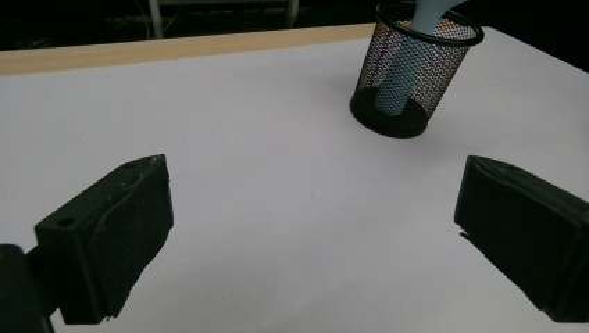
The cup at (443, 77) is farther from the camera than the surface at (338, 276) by 64 mm.
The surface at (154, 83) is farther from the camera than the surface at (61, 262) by 247 mm.
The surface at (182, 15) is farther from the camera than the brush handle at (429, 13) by 1650 mm.
